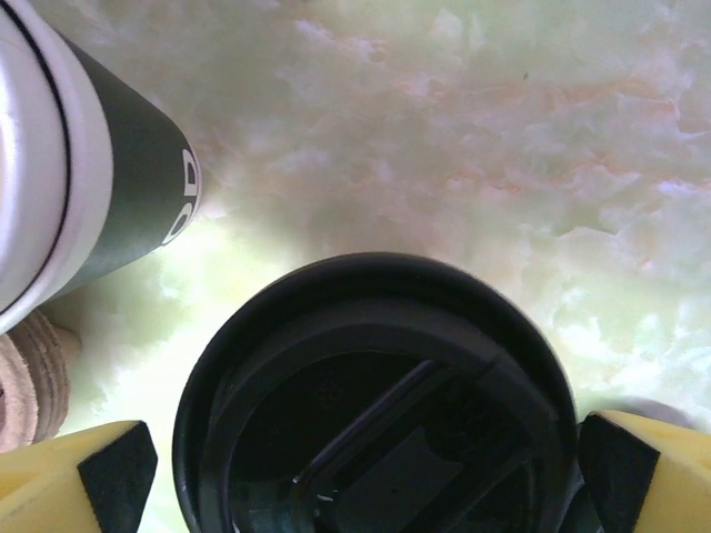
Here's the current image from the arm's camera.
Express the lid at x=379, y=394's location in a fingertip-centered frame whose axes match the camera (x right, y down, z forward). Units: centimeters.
(0.2, -1.2, -1.0)
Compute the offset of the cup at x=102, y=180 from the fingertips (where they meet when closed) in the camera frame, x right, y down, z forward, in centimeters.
(-6.0, -5.6, 0.4)
